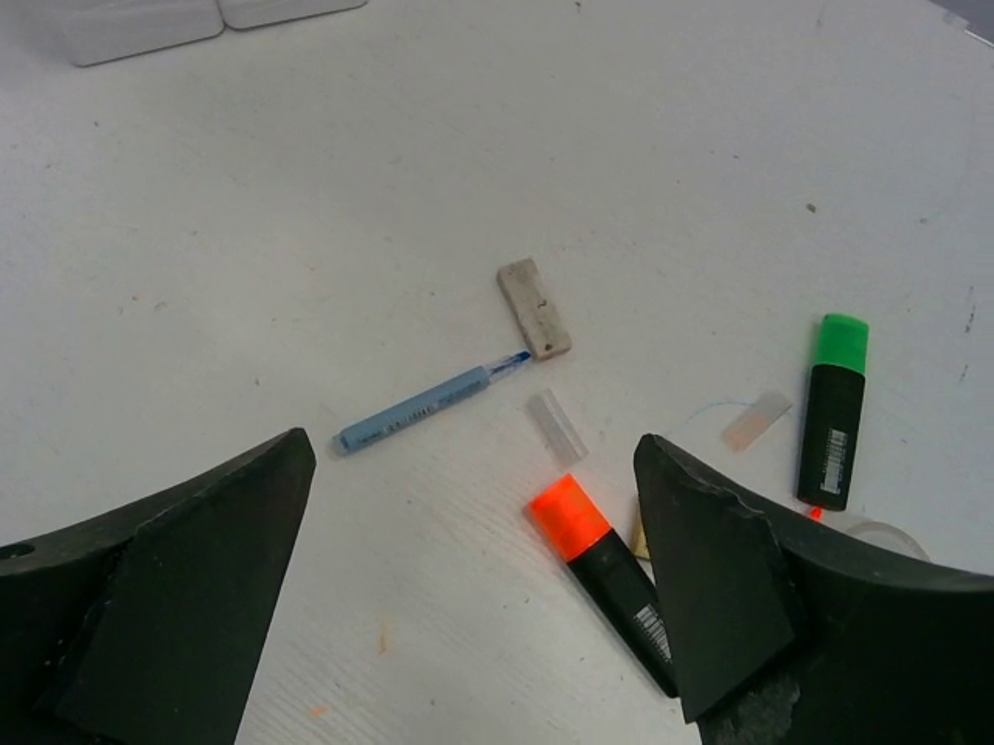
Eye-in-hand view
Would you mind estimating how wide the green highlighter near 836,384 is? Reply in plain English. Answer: The physical width of the green highlighter near 836,384 comes out to 2.5 cm.
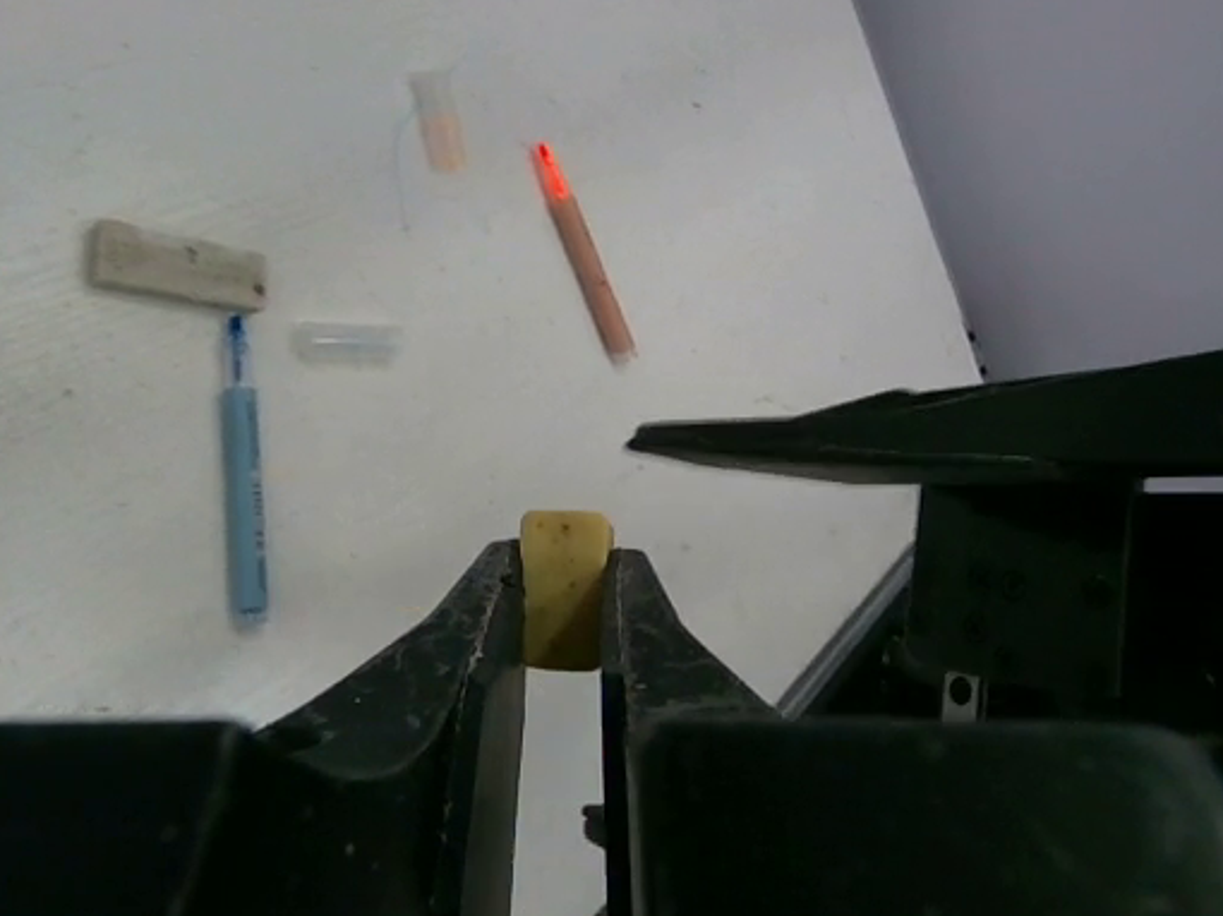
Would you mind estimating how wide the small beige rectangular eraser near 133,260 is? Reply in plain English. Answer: The physical width of the small beige rectangular eraser near 133,260 comes out to 2.0 cm.
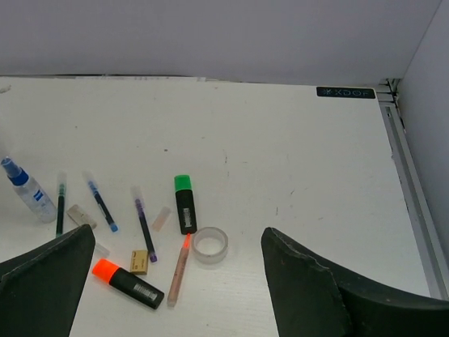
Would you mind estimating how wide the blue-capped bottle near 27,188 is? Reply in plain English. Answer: The physical width of the blue-capped bottle near 27,188 comes out to 2.9 cm.
